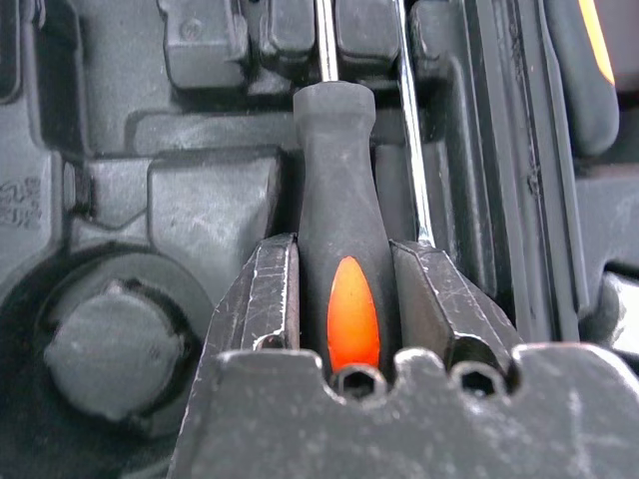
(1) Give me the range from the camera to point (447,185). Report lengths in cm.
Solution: Roughly 11.0 centimeters
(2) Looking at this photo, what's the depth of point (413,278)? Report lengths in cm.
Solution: Roughly 7.6 centimeters
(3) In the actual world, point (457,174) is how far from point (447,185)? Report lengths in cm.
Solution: Roughly 0.4 centimeters
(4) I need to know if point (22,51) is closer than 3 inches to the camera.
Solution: No
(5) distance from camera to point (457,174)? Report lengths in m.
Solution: Roughly 0.107 meters
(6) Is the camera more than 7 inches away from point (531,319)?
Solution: No
